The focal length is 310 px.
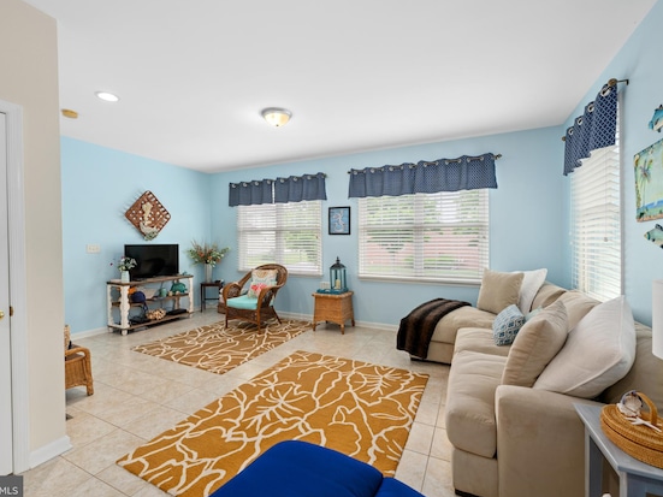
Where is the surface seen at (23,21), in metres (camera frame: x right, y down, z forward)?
(-1.74, -1.28, 1.73)

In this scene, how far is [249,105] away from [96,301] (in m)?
3.52

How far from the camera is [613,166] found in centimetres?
241

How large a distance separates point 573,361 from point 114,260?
528 cm

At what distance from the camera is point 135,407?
2477mm

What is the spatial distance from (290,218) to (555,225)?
3.70 meters

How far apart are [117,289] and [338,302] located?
3193mm

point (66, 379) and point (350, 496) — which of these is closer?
point (350, 496)

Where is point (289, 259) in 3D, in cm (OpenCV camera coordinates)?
(-73, 18, 538)

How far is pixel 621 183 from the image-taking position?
2238 mm

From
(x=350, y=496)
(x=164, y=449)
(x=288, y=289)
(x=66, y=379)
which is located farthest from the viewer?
(x=288, y=289)

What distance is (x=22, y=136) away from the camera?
1724 millimetres

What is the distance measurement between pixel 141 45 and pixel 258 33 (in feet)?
2.74

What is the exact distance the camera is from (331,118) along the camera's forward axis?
11.3 feet

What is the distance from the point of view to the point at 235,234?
5.85 meters

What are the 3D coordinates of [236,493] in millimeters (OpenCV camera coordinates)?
(-314, 807, 1035)

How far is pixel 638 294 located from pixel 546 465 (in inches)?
51.4

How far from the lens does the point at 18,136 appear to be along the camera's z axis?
171cm

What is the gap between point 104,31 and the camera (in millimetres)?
1983

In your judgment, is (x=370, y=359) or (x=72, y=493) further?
(x=370, y=359)

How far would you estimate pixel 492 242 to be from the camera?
4051 mm

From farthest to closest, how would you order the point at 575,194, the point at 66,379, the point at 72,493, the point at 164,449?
1. the point at 575,194
2. the point at 66,379
3. the point at 164,449
4. the point at 72,493

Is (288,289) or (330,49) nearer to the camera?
(330,49)
